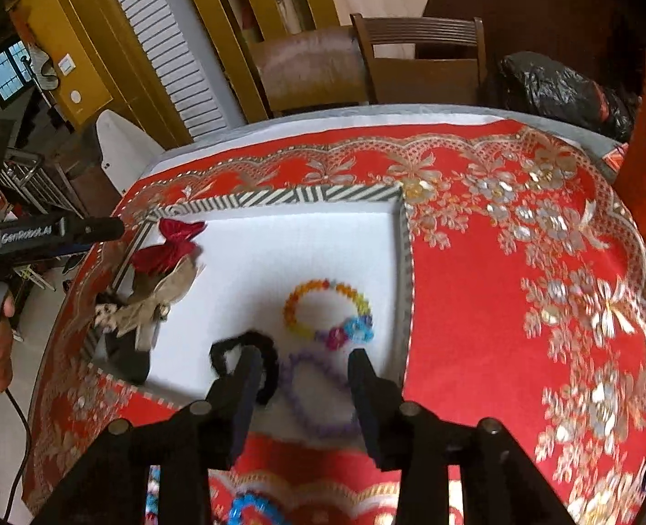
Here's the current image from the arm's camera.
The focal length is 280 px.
1. Let me check the distance from the red bow at [168, 250] to the black scrunchie at [268, 341].
16.0 centimetres
2. Estimate the distance from the camera to the tablecloth at [497, 336].
18.6 centimetres
3. Could you work out the distance between the tablecloth at [497, 336] and the tray at [296, 196]?
23.0 centimetres
4. Looking at this photo, would you say the point at [373, 168] is nearer to the camera than the black scrunchie at [268, 341]?
No
5. Depth estimate for the point at [201, 175], please.
42.0 centimetres
6. Looking at this photo, what's the depth of the tray at [296, 196]?
28.4 centimetres
7. distance the point at [142, 419] and the point at [373, 168]
38.2 centimetres
8. Relative to the point at [142, 419], how far back does the red bow at [168, 250] sit?
7.9 centimetres
